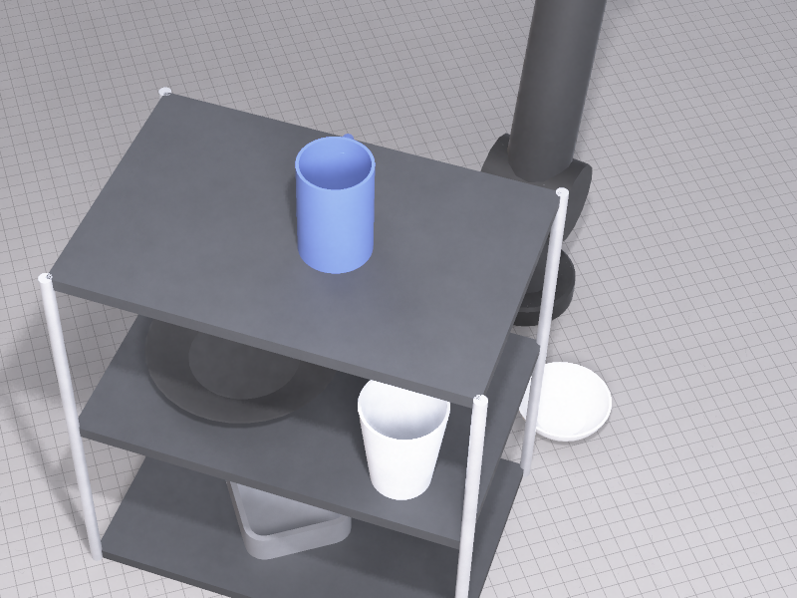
Q1. Is the mug seen at <336, 213> more than 0.6 m from where the picture was taken?
A1. yep

Q2. Is the bowl seen at <570, 403> more than 4.4 m from where the picture was taken?
A2. nope

Q3. Is the cup seen at <400, 420> more than 1 m from where the picture was taken?
A3. yep

Q4. Is the spot at <779, 586> more than 1 m from where the picture was taken?
A4. yep

Q5. Is the spot at <565, 298> more than 1 m from where the picture was taken?
A5. yep

Q6. Is the spot at <320, 266> more than 1 m from where the picture was taken?
A6. yep

Q7. Can you measure the spot at <669, 452> to the cup seen at <400, 420>, in meters?
A7. ~0.47 m

